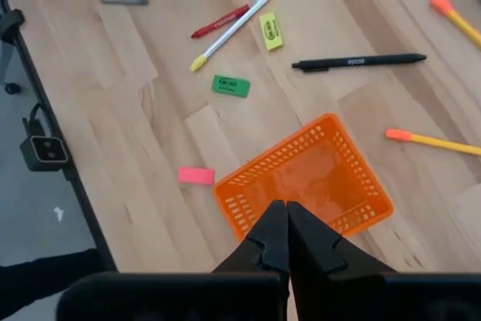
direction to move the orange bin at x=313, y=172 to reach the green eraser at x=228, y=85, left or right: left
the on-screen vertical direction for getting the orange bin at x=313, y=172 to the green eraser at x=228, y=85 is up
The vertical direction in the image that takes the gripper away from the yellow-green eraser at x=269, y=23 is down.
